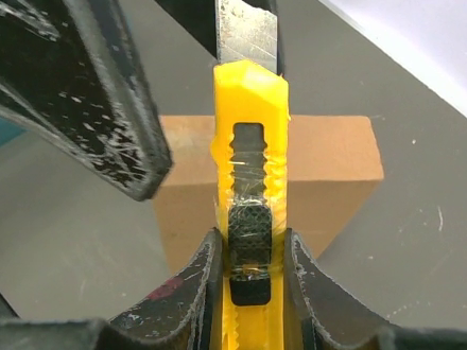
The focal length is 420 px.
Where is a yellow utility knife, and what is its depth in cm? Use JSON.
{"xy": [252, 94], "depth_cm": 12.5}
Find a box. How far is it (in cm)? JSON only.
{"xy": [334, 158], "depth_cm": 33.1}
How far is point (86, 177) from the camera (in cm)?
57.3
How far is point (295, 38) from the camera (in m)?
0.75
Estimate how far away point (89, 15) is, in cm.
7.5
